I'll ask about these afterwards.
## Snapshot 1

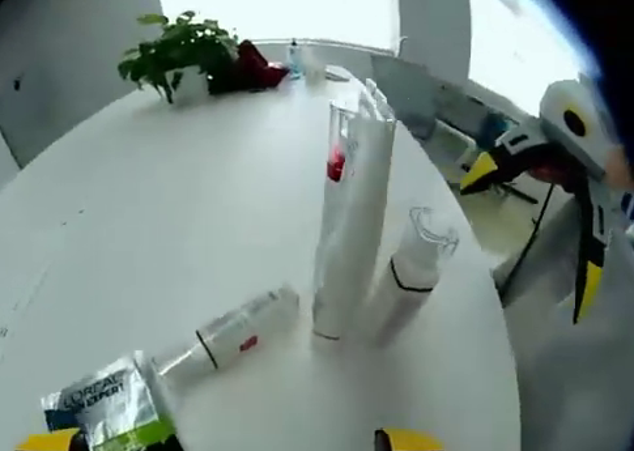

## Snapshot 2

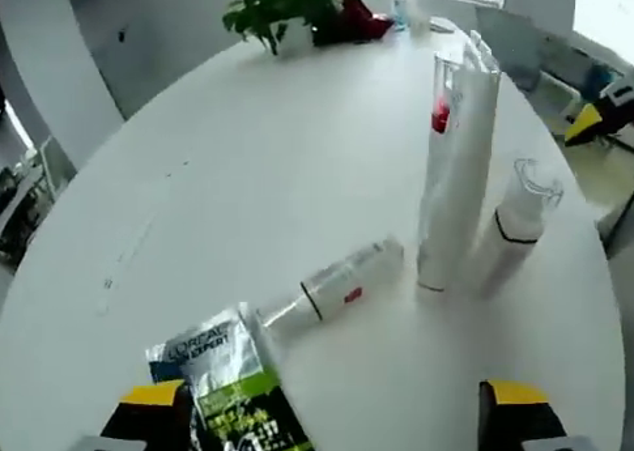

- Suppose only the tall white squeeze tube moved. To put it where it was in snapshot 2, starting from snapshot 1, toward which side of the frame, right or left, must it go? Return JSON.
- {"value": "right"}
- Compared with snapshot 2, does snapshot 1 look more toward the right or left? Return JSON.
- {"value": "right"}
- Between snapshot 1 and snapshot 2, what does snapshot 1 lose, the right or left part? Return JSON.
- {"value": "left"}
